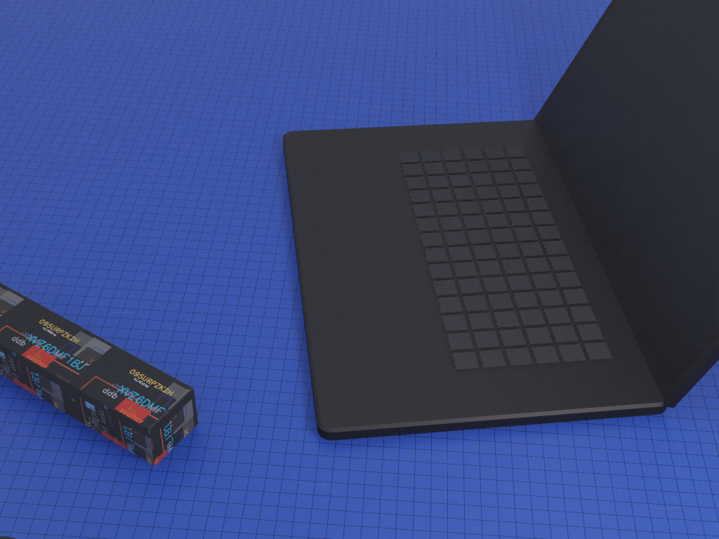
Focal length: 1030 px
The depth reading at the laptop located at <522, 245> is 811 mm.
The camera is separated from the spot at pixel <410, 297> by 763 mm.
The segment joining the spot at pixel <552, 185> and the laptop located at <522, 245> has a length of 90 mm.
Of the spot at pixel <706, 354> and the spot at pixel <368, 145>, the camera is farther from the spot at pixel <368, 145>.
